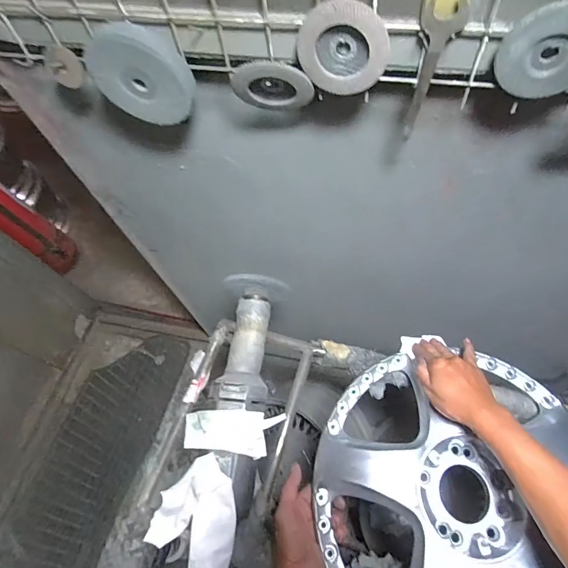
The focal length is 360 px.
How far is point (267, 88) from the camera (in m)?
0.419
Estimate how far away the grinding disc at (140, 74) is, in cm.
43.2
